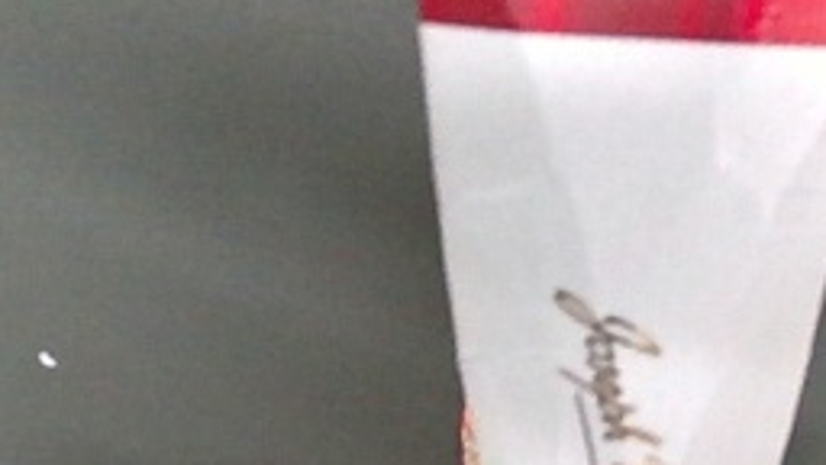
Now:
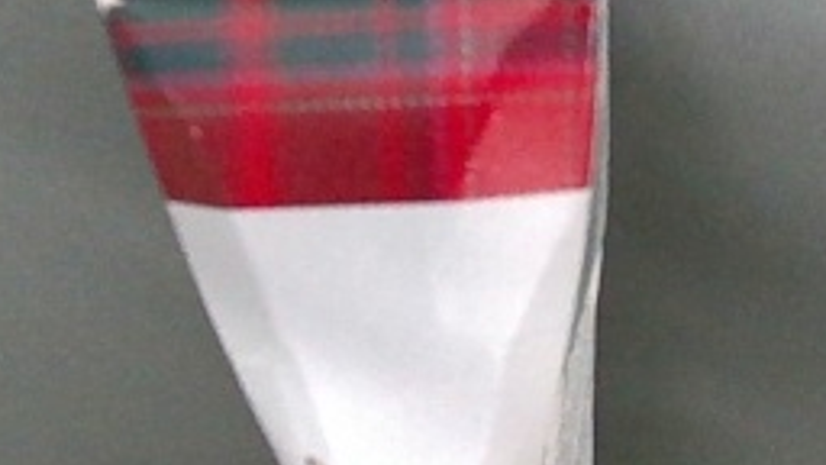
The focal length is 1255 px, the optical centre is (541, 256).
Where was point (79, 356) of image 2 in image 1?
[183, 294]
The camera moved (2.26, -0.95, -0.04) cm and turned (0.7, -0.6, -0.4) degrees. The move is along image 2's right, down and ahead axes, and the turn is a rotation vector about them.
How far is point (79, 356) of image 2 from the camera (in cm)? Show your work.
Match in image 1: (183, 294)
Lens distortion: small
With the camera's turn undone = (183, 294) rotated by (-0.7, 0.6, 0.4) degrees = (197, 307)
Shift in x = 197 − 79 = 118 px
Pixels from centre = 197 − 541 = -344 px
Depth = (focal length × move right − pixels from centre × move ahead) / shift = (1255 × 2.26 − (-344) × (-0.04)) / 118 = (2836.3 − 13.76) / 118 = 2822.54 / 118 = 23.9 cm
